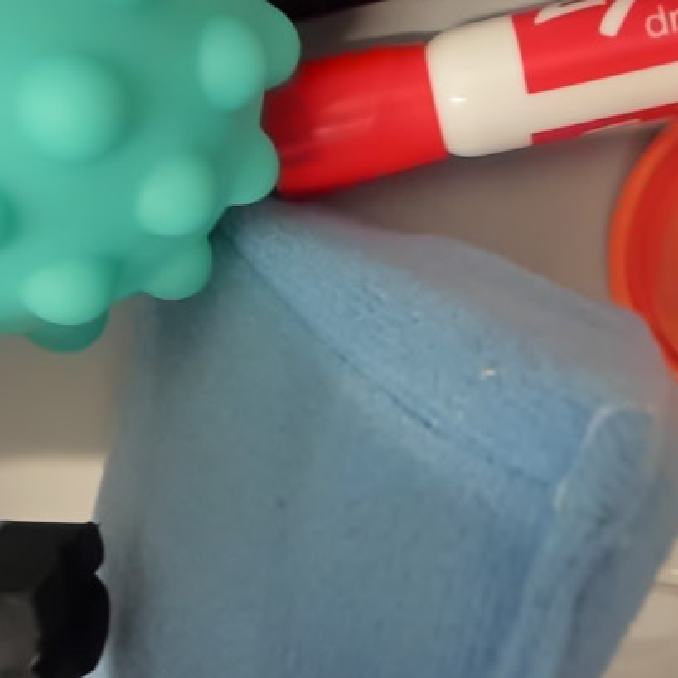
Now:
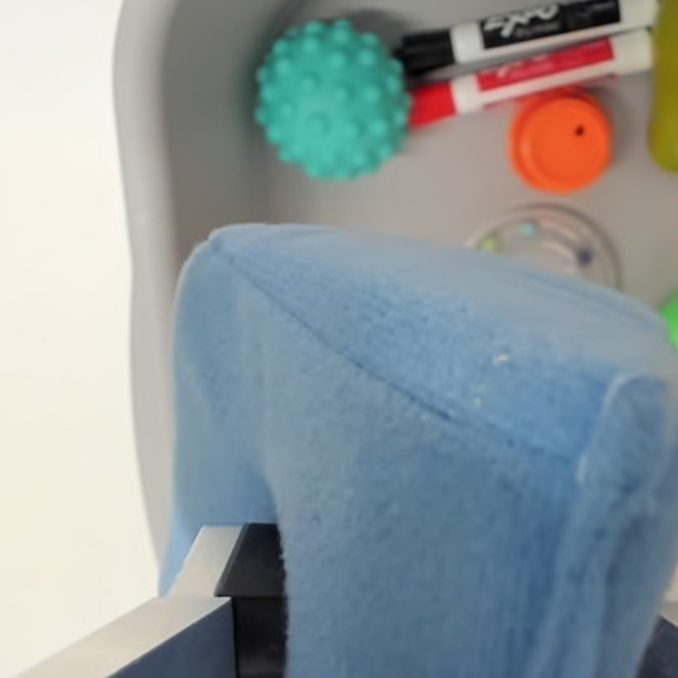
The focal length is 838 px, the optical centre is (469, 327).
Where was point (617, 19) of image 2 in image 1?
out of view
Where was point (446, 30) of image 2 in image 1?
out of view
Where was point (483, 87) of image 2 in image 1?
[539, 68]
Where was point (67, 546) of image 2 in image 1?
out of view
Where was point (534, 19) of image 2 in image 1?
out of view
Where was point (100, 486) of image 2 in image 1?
out of view
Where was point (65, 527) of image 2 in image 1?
out of view
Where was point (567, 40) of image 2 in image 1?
out of view
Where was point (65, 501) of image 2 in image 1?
out of view
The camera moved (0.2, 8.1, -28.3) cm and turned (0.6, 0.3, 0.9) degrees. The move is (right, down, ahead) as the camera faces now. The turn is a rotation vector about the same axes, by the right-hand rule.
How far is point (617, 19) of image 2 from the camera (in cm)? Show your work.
Same point in image 1: out of view, so can't triangulate
Depth ~ 38.2 cm
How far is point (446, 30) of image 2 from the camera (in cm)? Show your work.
Same point in image 1: out of view, so can't triangulate
Depth ~ 38.8 cm
